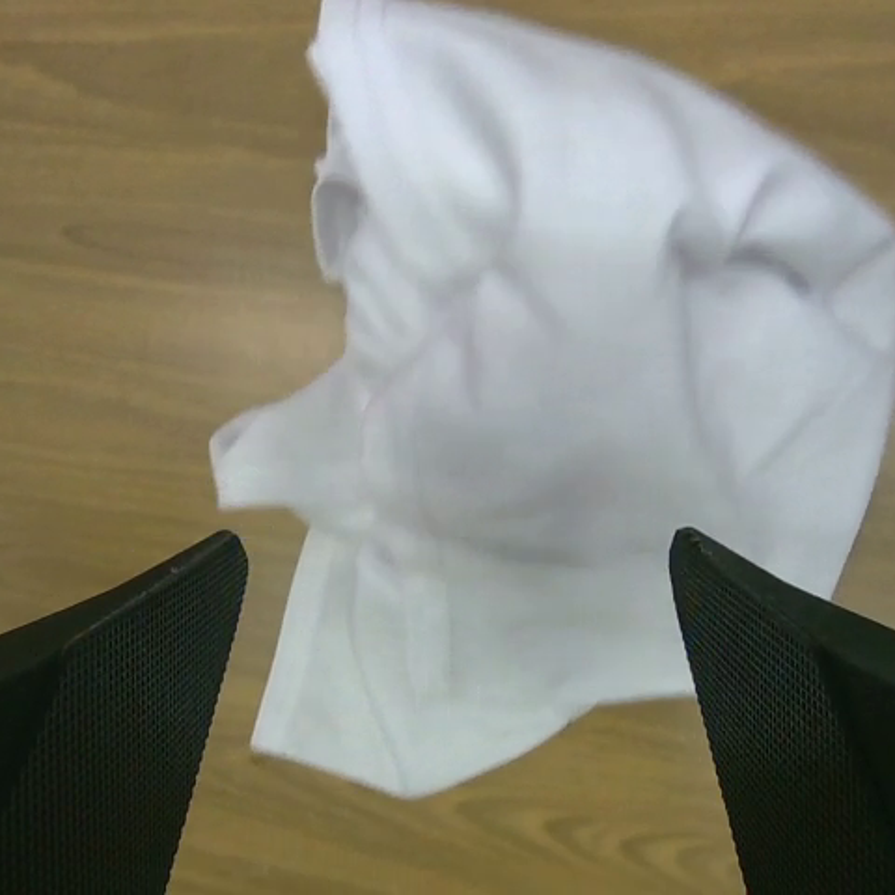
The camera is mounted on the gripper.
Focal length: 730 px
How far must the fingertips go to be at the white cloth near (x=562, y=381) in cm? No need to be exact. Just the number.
5
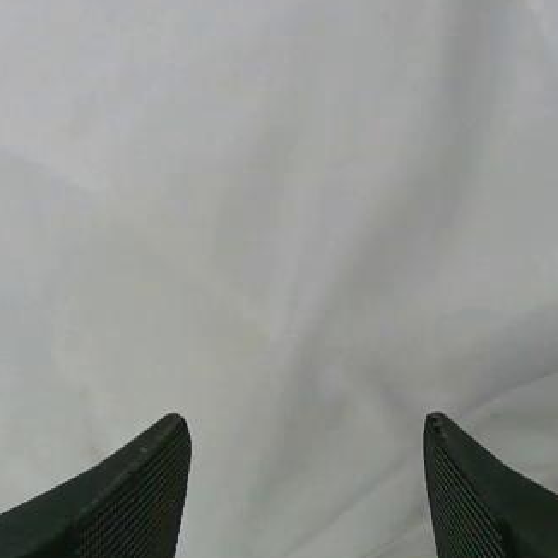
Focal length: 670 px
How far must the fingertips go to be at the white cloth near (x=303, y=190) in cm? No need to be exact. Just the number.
12
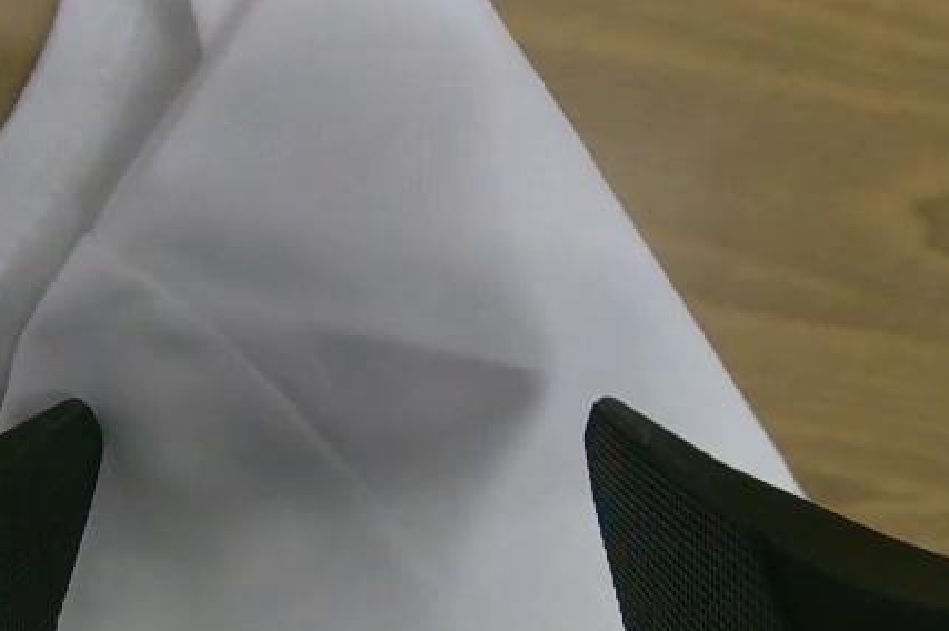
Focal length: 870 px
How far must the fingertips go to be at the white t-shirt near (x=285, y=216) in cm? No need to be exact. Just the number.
4
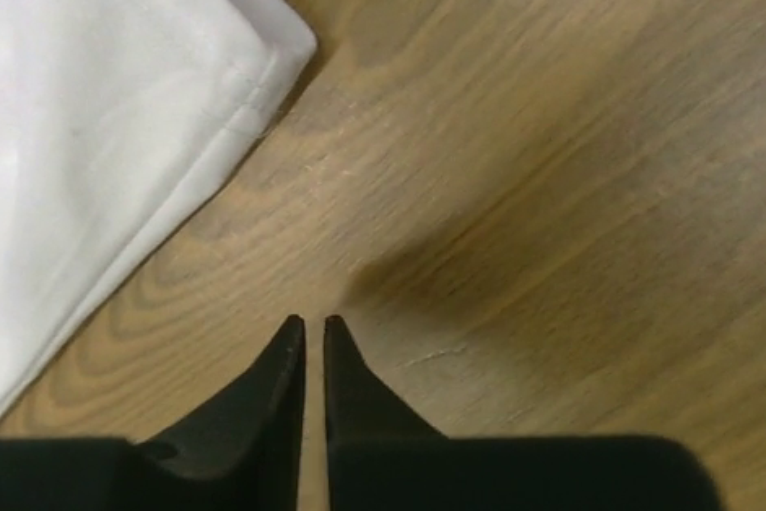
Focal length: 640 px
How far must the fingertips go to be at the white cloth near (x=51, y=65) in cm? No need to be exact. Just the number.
10
